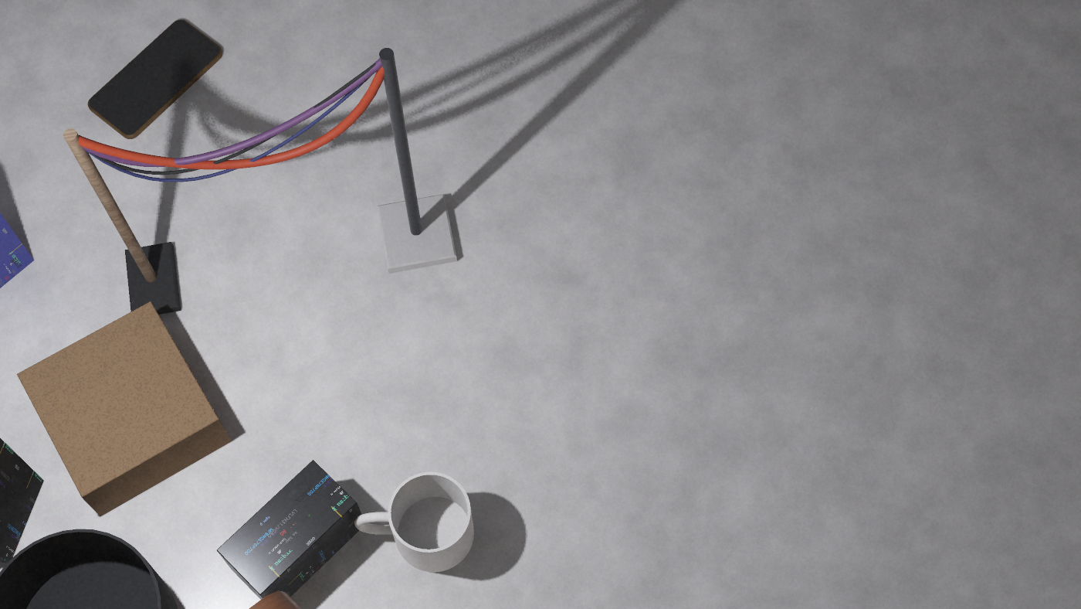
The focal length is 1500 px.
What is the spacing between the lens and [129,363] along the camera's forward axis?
1.550 meters

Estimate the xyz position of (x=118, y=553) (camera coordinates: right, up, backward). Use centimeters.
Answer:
(-42.6, -25.1, -151.4)

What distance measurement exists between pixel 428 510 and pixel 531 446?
0.422 feet

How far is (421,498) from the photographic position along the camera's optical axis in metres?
1.560

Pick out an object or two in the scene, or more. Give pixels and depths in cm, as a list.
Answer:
- phone (154, 79): 176.2 cm
- mug (426, 522): 155.2 cm

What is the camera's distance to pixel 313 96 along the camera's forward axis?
69.35 inches

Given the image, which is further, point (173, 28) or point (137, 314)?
point (173, 28)

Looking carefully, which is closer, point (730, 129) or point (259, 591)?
point (259, 591)

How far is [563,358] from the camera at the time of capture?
1629 mm

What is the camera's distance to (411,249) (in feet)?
5.464

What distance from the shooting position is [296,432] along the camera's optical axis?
5.234 ft

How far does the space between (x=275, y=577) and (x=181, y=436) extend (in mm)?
182

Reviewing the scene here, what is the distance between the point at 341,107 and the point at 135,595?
0.602 m

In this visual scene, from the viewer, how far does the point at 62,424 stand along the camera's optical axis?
1523mm

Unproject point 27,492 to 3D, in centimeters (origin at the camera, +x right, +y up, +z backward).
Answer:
(-52.6, -19.3, -153.8)

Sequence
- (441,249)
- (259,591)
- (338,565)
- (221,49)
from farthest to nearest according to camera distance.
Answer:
(221,49) > (441,249) > (338,565) > (259,591)

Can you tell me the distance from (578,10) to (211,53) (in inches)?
17.33

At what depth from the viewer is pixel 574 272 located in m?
1.671
